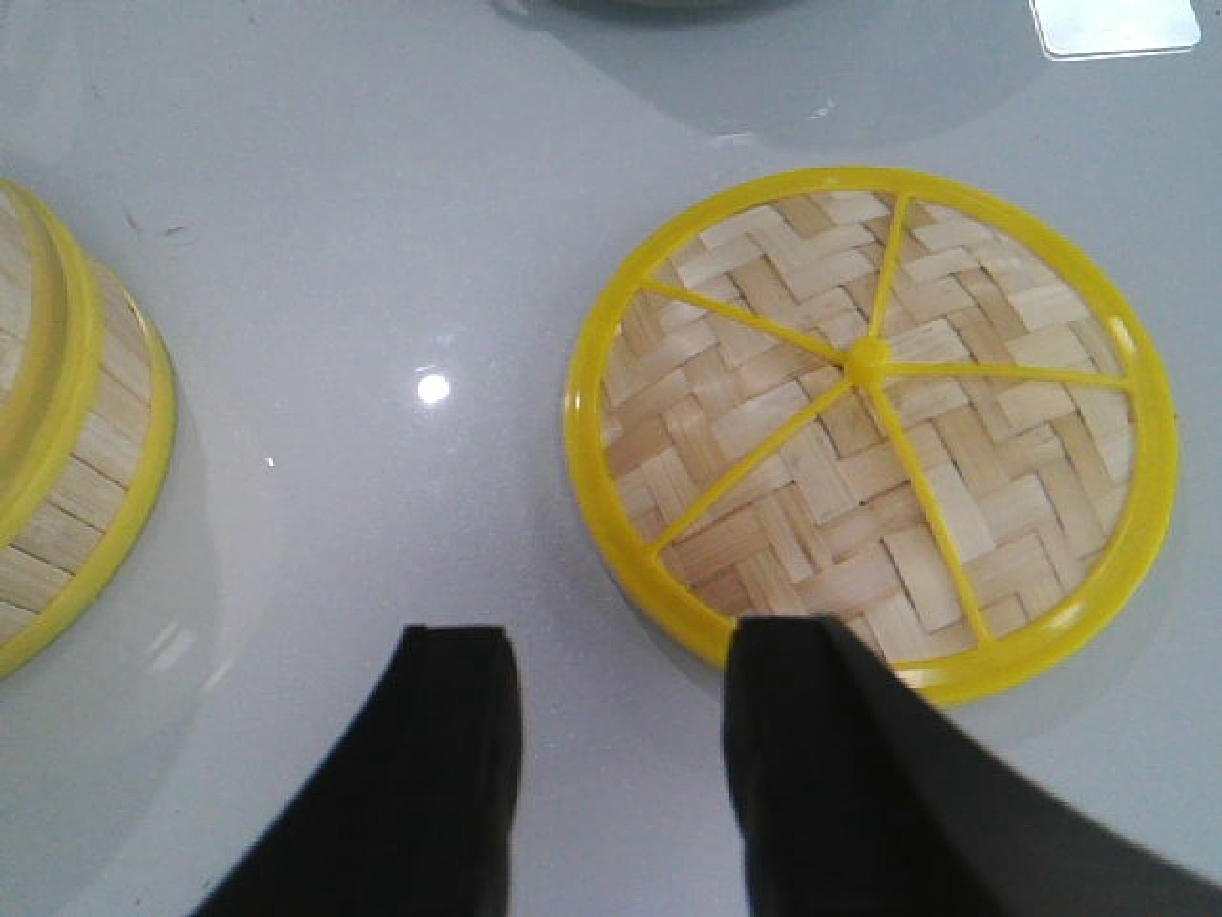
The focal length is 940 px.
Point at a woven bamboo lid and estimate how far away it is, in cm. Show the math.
Pixel: (869, 426)
Endpoints: (567, 375), (1177, 482)
Apparent size = √((1177 - 567)² + (482 - 375)²) = 619 px
Physical size ≈ 22.1 cm
Distance = focal length · physical size / apparent size = 940 · 22.1 / 619 = 33.6 cm
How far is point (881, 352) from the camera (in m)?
0.334
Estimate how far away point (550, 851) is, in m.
0.313
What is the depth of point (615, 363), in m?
0.368
